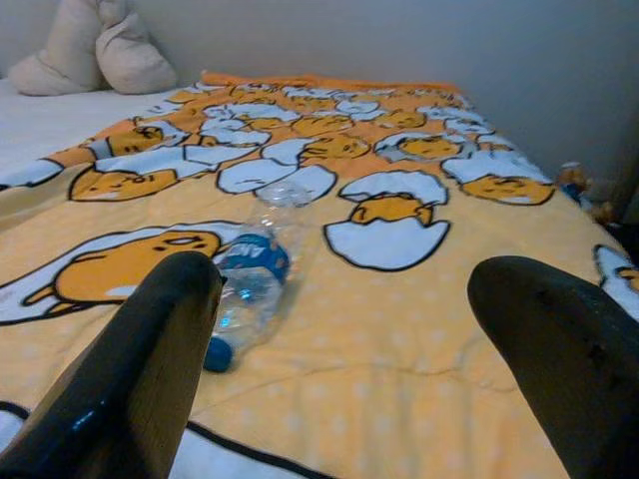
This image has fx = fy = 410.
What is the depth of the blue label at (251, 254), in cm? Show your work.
Physical span ≈ 5.1 cm
Edges: (230, 249), (289, 264)
Span in pixels = √((289 - 230)² + (264 - 249)²) = 61 px
Distance from the camera = focal length × physical span / span in pixels = 410 × 5.1 / 61 = 34.3 cm
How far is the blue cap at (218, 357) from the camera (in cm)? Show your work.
Physical span ≈ 2.2 cm
Edges: (215, 371), (223, 339)
Span in pixels = √((223 - 215)² + (371 - 339)²) = 33 px
Distance from the camera = focal length × physical span / span in pixels = 410 × 2.2 / 33 = 27.3 cm
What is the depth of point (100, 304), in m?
0.339
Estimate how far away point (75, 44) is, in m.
1.167
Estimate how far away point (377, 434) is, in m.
0.246
